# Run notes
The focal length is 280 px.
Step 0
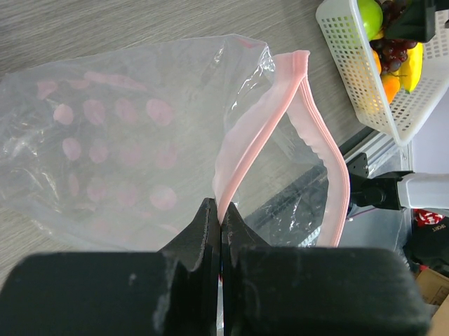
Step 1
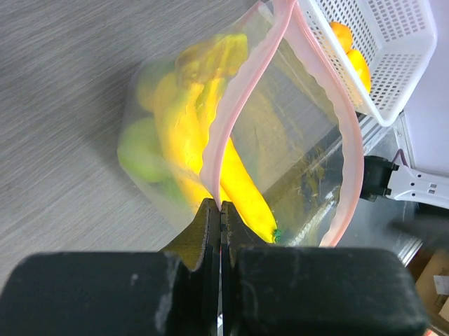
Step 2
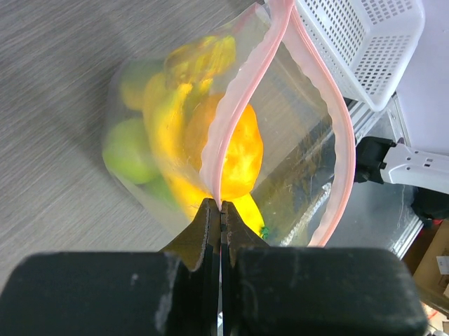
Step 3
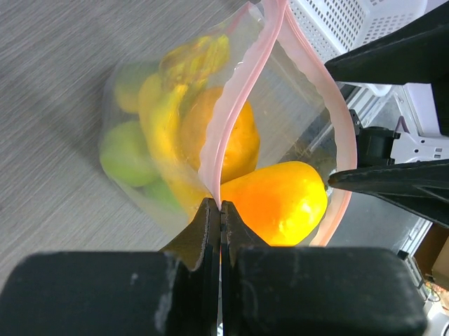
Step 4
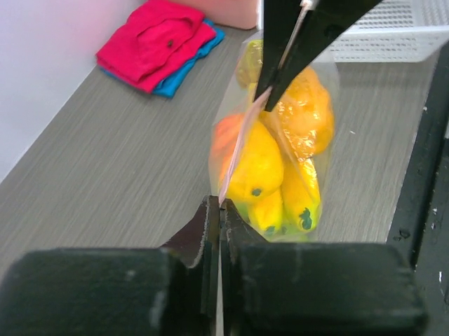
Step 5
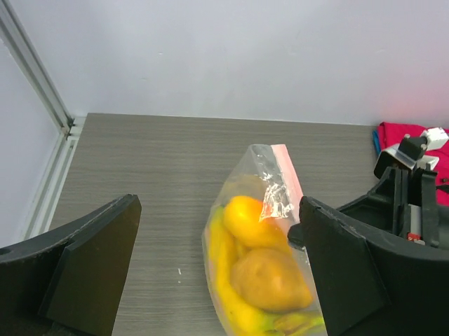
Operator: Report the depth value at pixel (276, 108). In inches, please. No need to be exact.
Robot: 26
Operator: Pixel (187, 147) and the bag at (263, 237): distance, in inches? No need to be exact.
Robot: 15
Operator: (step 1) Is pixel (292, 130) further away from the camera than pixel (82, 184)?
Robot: Yes.
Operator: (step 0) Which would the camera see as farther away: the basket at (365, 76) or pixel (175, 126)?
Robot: basket at (365, 76)
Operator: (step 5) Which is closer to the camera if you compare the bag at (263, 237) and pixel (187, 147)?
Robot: bag at (263, 237)
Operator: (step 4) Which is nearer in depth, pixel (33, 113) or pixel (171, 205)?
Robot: pixel (171, 205)
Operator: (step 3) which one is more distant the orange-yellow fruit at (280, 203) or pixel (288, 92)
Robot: pixel (288, 92)
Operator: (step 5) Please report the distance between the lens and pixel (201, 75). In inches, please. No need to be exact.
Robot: 23
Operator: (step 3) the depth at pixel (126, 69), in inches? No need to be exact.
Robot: 15
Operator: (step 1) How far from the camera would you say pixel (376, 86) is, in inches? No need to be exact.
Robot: 24
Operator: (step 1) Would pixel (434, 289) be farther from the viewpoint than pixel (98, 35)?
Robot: Yes.
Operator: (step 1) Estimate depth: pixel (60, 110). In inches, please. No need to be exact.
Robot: 14
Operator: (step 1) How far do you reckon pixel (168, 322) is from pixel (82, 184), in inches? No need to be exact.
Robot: 16
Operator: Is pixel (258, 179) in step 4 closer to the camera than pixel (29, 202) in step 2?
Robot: Yes.
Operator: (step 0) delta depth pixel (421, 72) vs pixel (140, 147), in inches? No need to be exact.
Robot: 10
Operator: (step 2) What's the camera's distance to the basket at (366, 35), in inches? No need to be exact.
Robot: 25
